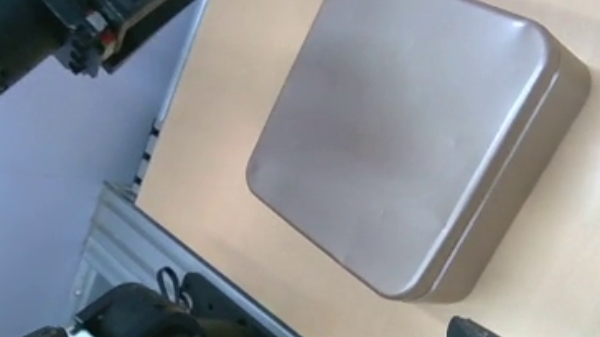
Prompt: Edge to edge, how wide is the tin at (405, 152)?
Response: 7.4 in

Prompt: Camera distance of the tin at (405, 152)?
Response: About 16.0 in.

